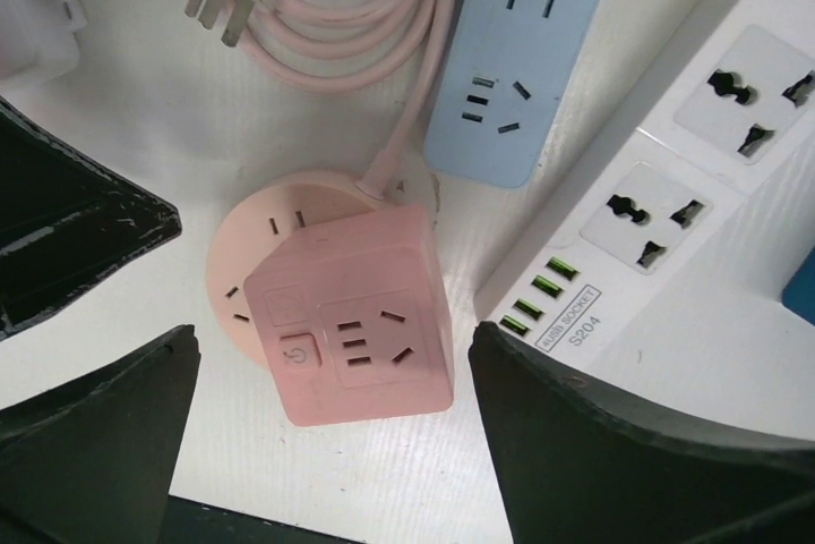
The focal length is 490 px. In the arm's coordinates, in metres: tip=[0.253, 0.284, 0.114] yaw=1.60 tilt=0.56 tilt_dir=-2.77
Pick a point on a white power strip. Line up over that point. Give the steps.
White power strip: at (715, 118)
Going straight down, the gripper lands at: (336, 329)
Gap right in the picture ~ 0.120 m
Gap up in the picture ~ 0.061 m
Picture right, in the arm's axes = (cos(yaw), sin(yaw)) = (cos(1.60), sin(1.60)) = (-0.029, 1.000)
Picture up, in the arm's axes = (-sin(yaw), cos(yaw)) = (-1.000, -0.029)
Move = gap right * picture right + gap up * picture up = 0.120 * (-0.029, 1.000) + 0.061 * (-1.000, -0.029) = (-0.064, 0.118) m
Target = tip + move = (0.253, 0.284) + (-0.064, 0.118) = (0.189, 0.402) m
Distance to move = sqrt((-0.064)**2 + 0.118**2) = 0.134 m
Lined up already (within 0.02 m)? 0.134 >= 0.02, so no
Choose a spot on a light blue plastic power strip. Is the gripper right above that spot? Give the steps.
Light blue plastic power strip: at (518, 36)
Going straight down, the gripper lands at: (336, 329)
Gap right in the picture ~ 0.053 m
Gap up in the picture ~ 0.088 m
Picture right, in the arm's axes = (cos(yaw), sin(yaw)) = (cos(1.60), sin(1.60)) = (-0.029, 1.000)
Picture up, in the arm's axes = (-sin(yaw), cos(yaw)) = (-1.000, -0.029)
Move = gap right * picture right + gap up * picture up = 0.053 * (-0.029, 1.000) + 0.088 * (-1.000, -0.029) = (-0.090, 0.050) m
Target = tip + move = (0.253, 0.284) + (-0.090, 0.050) = (0.163, 0.334) m
Distance to move = sqrt((-0.090)**2 + 0.050**2) = 0.103 m
Lined up (within 0.02 m)? 0.103 >= 0.02, so no
